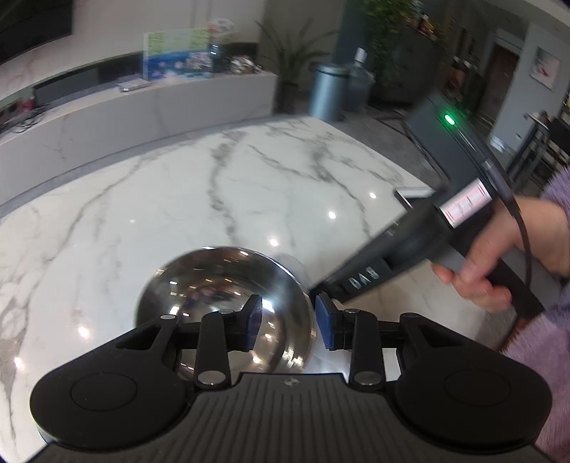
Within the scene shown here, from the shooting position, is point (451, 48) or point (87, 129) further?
point (451, 48)

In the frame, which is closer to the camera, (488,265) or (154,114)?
(488,265)

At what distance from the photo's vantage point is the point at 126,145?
3.826ft

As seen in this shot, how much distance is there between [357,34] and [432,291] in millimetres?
2534

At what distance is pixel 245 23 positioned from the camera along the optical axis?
1.306m

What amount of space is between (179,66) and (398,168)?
1.422 meters

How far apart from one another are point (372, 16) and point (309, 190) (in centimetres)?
248.1

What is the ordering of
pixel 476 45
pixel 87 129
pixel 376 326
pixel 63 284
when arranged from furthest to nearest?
1. pixel 476 45
2. pixel 87 129
3. pixel 63 284
4. pixel 376 326

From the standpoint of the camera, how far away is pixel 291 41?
1.534 meters

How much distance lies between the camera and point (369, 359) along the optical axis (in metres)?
0.068

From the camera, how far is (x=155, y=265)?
0.909 ft

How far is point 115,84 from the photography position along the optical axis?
1107mm

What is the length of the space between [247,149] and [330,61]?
2059mm

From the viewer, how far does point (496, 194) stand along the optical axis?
0.377 feet

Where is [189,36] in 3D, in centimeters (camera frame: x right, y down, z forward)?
(-59.1, -117.8, 114.8)

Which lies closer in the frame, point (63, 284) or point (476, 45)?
point (63, 284)

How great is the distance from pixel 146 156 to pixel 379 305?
0.460 metres

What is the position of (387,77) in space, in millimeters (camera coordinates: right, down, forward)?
(964, -1579, 2161)

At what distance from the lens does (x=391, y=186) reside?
485mm

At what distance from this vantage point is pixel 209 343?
0.076m

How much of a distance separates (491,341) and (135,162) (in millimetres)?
640

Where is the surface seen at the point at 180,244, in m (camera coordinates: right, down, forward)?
(-0.134, 0.009, 0.306)

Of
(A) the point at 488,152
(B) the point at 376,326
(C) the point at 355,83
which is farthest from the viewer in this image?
(C) the point at 355,83
